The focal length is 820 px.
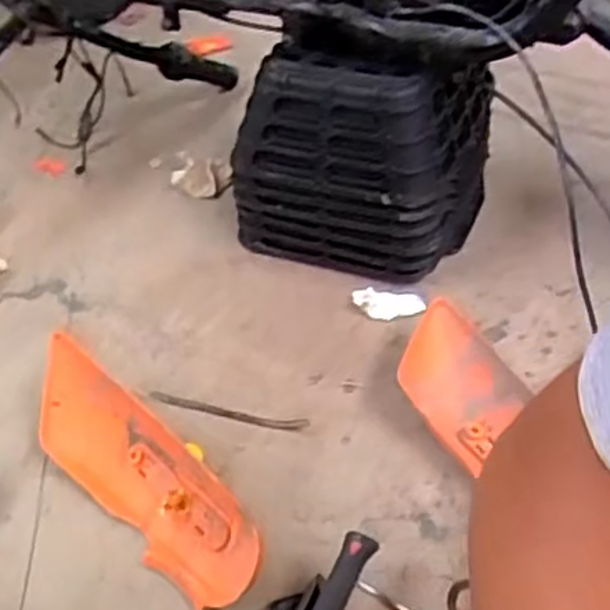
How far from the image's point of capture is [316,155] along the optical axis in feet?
3.107

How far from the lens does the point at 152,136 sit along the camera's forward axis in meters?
1.270

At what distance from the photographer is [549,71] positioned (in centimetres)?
137.7

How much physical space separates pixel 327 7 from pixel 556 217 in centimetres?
45.1

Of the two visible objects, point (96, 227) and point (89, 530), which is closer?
point (89, 530)

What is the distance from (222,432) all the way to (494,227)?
49.3 cm

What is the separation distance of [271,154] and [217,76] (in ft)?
1.407

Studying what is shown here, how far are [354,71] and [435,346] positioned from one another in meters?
0.311

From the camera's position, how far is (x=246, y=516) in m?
0.731

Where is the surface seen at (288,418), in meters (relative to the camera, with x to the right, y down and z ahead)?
(-0.018, 0.123, 0.865)

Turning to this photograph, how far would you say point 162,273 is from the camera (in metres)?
1.044

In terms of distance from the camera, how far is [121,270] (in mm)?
1044

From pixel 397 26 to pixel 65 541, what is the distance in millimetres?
613

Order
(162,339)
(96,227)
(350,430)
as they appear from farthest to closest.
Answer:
(96,227), (162,339), (350,430)

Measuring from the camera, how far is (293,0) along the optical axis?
0.906m

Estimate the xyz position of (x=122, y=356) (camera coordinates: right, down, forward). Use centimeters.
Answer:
(-21.1, 6.1, 93.8)

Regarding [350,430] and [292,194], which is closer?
[350,430]

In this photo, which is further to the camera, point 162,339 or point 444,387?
point 162,339

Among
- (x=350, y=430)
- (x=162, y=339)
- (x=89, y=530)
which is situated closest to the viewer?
(x=89, y=530)

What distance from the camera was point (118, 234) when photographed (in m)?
1.095

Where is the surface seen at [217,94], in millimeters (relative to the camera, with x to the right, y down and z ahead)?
(-138, -319, 1340)

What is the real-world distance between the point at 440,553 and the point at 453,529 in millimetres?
35

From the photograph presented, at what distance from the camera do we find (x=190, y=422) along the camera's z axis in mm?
859
